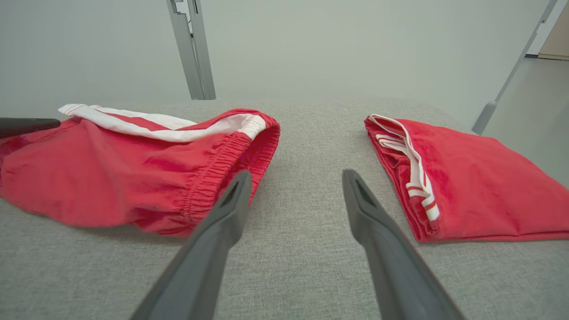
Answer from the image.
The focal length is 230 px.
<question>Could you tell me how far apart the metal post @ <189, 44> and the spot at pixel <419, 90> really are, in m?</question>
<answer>Approx. 0.711 m</answer>
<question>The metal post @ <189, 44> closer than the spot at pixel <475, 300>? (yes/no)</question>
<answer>No</answer>
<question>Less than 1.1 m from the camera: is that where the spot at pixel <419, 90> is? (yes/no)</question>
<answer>Yes</answer>
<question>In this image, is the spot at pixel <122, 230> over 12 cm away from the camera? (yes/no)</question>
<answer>Yes</answer>
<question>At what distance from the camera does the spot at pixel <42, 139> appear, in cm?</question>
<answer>Approx. 24.8 cm</answer>
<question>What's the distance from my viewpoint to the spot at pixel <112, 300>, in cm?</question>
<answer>Approx. 14.7 cm</answer>
